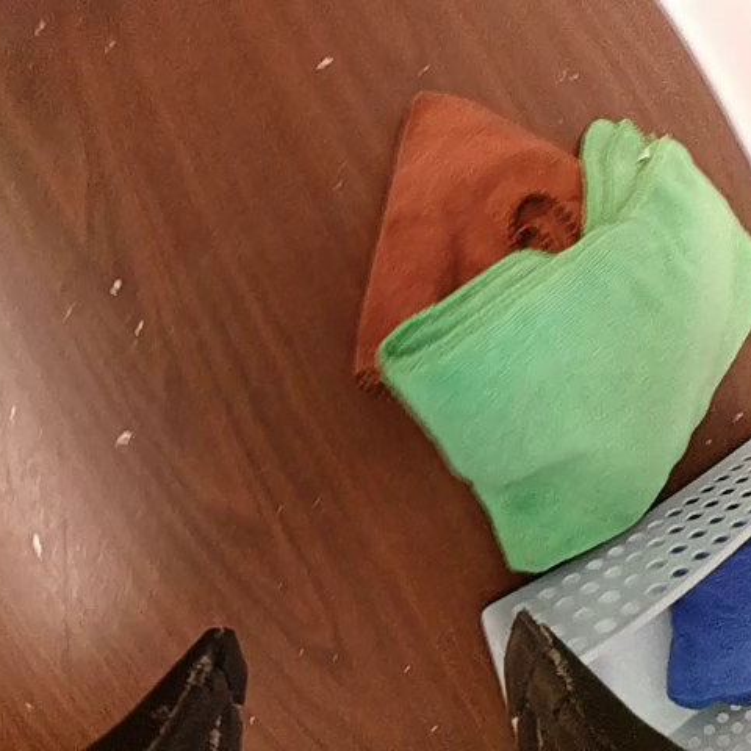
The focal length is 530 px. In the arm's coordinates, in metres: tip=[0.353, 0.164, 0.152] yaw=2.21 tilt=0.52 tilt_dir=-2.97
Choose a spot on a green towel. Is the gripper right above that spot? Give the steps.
Green towel: at (560, 379)
Spot straight below the gripper: (296, 512)
Offset right in the picture ~ 0.085 m
Offset up in the picture ~ 0.055 m
Picture right, in the arm's axes = (cos(yaw), sin(yaw)) = (cos(2.21), sin(2.21)) = (-0.597, 0.803)
Picture up, in the arm's axes = (-sin(yaw), cos(yaw)) = (-0.803, -0.597)
Move = offset right * picture right + offset up * picture up = 0.085 * (-0.597, 0.803) + 0.055 * (-0.803, -0.597) = (-0.095, 0.035) m
New position = tip + move = (0.353, 0.164) + (-0.095, 0.035) = (0.258, 0.199) m
Distance to move = sqrt((-0.095)**2 + 0.035**2) = 0.101 m
Lined up (within 0.02 m)? 0.101 >= 0.02, so no
